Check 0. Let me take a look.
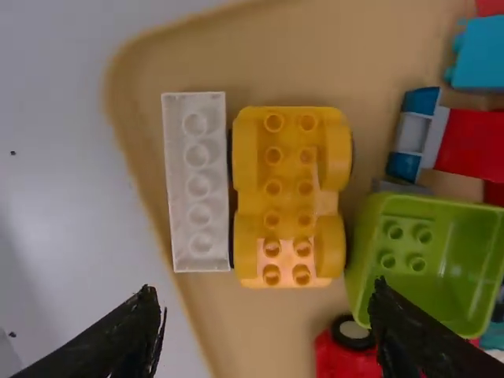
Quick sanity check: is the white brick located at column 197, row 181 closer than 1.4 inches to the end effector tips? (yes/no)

no

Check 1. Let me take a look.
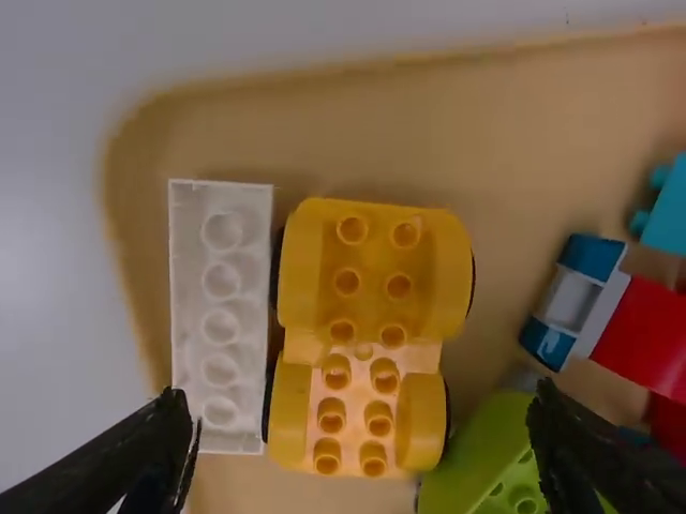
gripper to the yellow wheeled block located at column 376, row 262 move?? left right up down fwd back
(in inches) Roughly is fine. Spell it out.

zero inches right; one inch up; two inches forward

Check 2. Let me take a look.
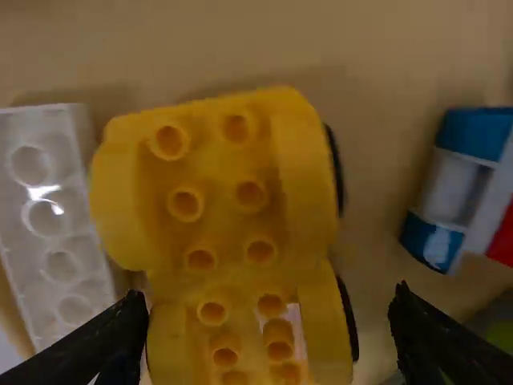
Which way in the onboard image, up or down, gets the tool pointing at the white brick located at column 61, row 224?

up

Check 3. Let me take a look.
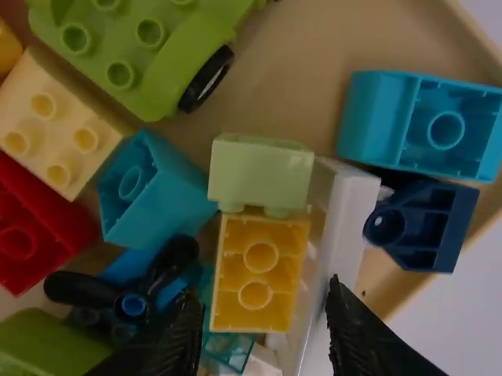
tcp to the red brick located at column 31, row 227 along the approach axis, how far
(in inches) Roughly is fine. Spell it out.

one inch

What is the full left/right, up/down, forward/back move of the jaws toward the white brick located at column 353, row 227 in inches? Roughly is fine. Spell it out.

one inch right; one inch up; zero inches forward

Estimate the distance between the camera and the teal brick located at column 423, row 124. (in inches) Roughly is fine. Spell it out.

four inches

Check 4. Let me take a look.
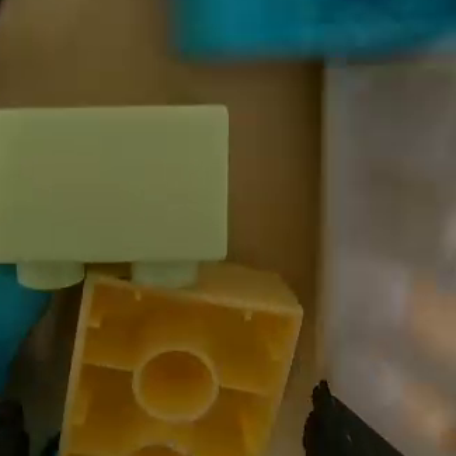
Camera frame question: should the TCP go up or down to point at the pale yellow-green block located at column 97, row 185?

up

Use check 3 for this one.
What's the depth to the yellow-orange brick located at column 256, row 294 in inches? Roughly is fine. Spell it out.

four inches

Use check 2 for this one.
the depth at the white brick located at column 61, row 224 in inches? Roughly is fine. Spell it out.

four inches

